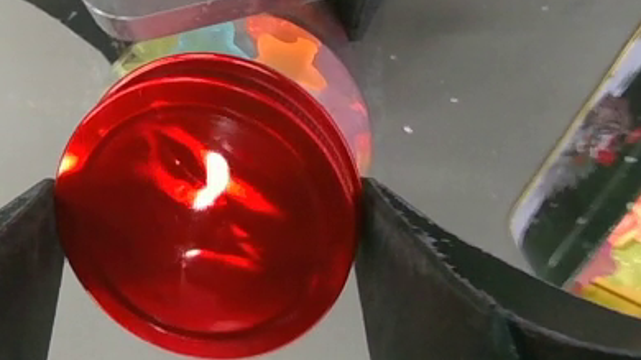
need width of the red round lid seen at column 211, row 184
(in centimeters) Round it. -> 6
